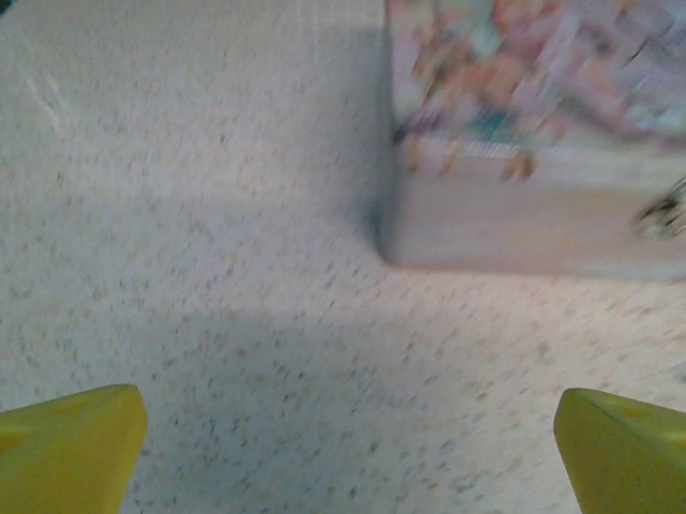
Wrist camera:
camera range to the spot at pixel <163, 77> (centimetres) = 32.6
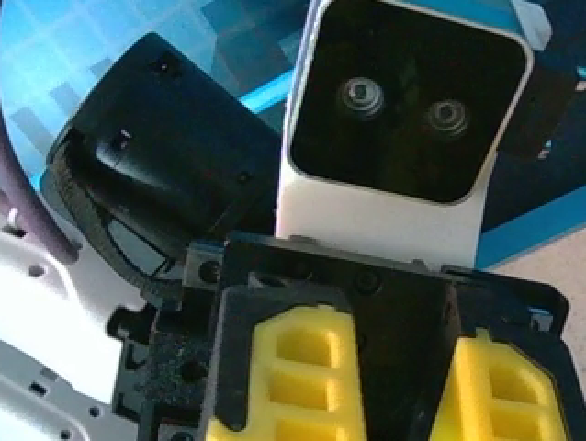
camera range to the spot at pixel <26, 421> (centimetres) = 37.1
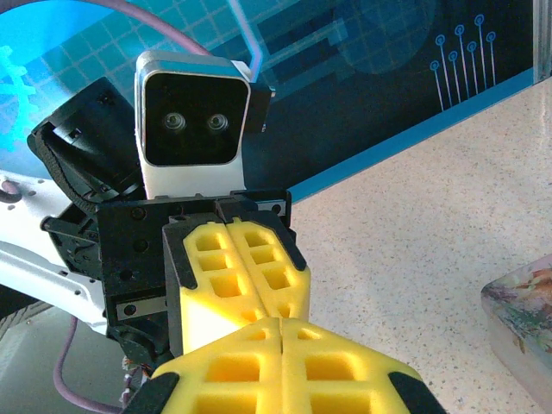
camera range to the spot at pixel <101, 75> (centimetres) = 54.5
